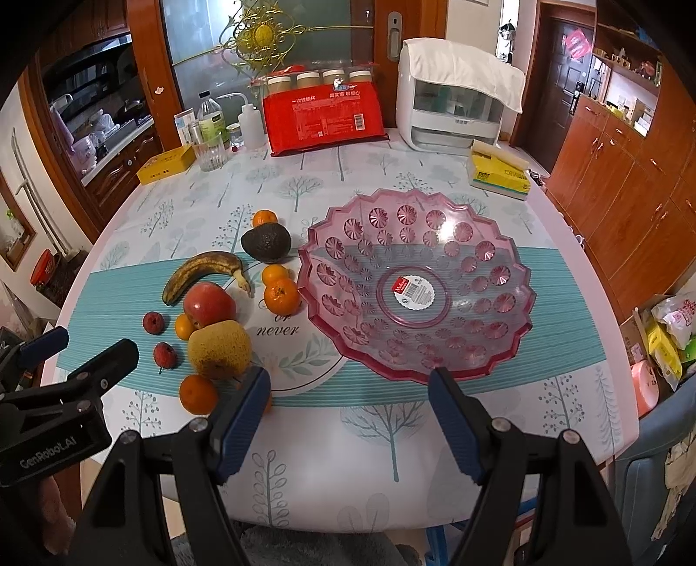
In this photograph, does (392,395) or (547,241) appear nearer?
(392,395)

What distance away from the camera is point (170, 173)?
565 millimetres

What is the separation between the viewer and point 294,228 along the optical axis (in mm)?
411

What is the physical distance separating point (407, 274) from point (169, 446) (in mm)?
329

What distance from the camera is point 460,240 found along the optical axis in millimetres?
344

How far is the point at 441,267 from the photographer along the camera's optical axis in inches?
13.79

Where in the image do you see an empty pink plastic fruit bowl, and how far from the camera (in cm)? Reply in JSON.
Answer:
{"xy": [500, 348], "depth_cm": 23.2}

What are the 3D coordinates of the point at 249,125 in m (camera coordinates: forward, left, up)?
(0.551, 0.258, 0.454)

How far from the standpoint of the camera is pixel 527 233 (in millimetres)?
407

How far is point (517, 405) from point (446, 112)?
23.25 inches

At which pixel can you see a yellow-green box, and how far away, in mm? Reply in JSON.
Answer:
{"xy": [500, 172], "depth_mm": 438}

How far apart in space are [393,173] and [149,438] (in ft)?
1.839

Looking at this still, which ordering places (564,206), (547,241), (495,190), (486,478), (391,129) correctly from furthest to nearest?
1. (564,206)
2. (391,129)
3. (495,190)
4. (547,241)
5. (486,478)

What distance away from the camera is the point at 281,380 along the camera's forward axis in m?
0.278

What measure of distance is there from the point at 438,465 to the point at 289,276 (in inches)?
11.69

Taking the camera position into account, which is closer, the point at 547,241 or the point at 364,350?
the point at 364,350

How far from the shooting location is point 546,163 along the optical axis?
203.3 centimetres

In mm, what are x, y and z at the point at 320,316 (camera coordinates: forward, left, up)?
(242, 26, -15)

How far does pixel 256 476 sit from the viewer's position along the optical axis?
0.218 m
